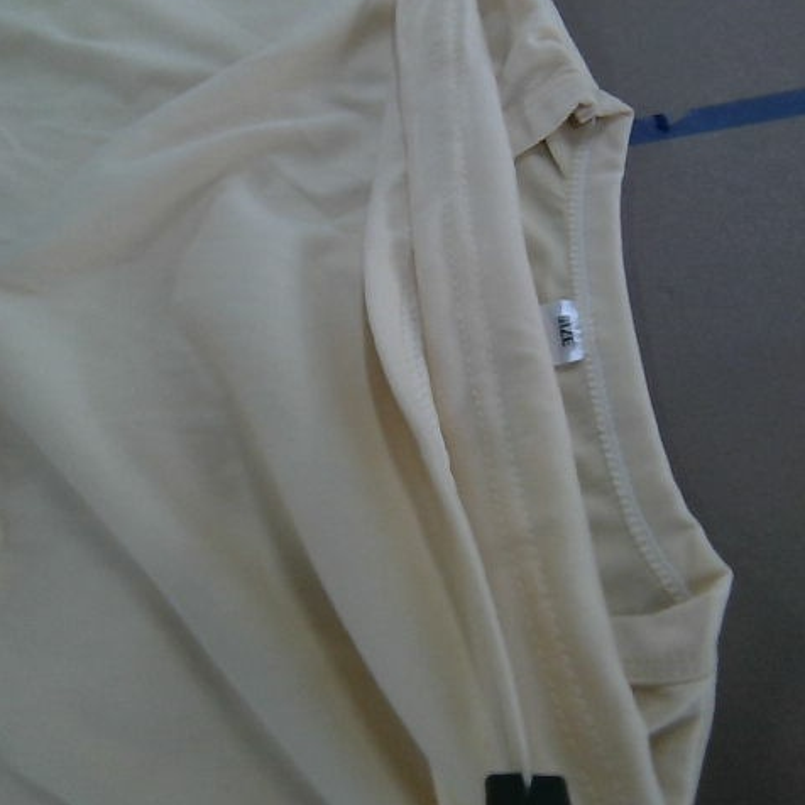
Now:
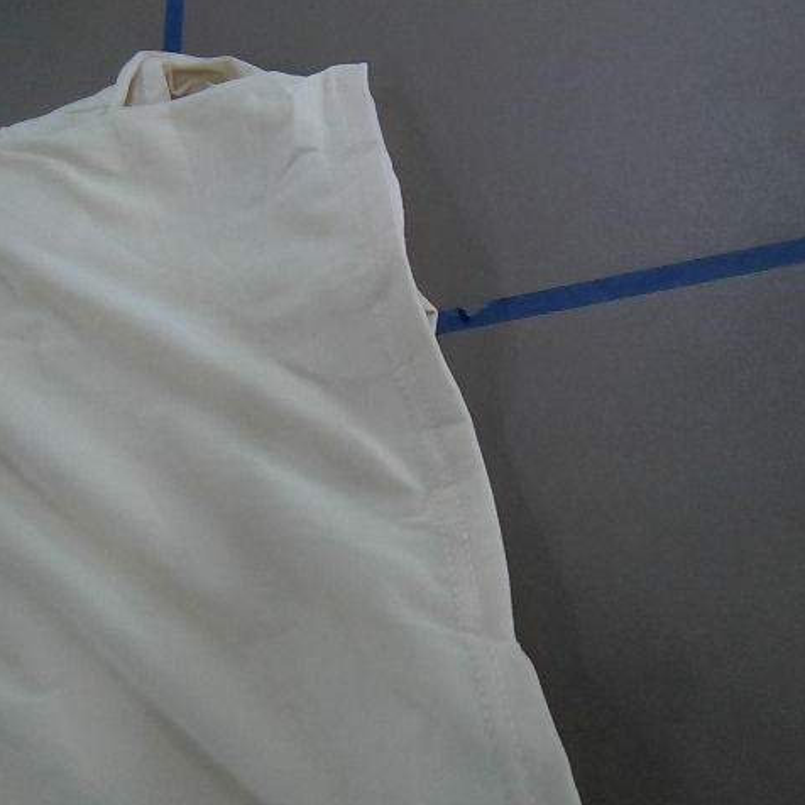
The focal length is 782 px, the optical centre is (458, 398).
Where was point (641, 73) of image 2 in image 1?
out of view
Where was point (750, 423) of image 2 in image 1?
out of view
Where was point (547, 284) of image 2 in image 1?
[758, 94]
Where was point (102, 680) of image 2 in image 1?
[245, 507]
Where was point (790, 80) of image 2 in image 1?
out of view
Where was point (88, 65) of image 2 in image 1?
out of view
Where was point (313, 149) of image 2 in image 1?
out of view
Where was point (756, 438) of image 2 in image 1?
out of view
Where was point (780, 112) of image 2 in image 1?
out of view
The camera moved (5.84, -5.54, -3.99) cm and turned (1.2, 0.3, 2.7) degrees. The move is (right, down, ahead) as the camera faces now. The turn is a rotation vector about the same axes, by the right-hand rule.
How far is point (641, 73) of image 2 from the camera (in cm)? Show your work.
In image 1: out of view, so can't triangulate
Depth by eye ~ 32.4 cm
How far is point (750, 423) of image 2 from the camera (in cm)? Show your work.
In image 1: out of view, so can't triangulate
Depth by eye ~ 26.1 cm
